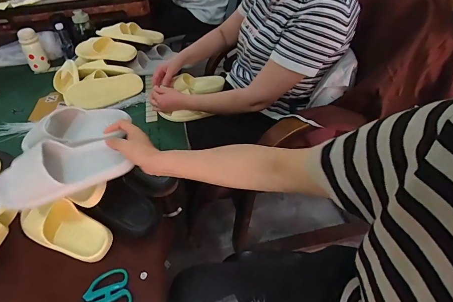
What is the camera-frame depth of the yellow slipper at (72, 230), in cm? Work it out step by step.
Edges: (23, 210), (107, 253)
Real size across the line of sight ~ 20.4 cm
Size in pixels = sqrt((107 - 23)**2 + (253 - 210)**2) = 94 px
Focal length ~ 290 px
Depth = focal length * real size / size in pixels = 290 * 20.4 / 94 = 62.9 cm
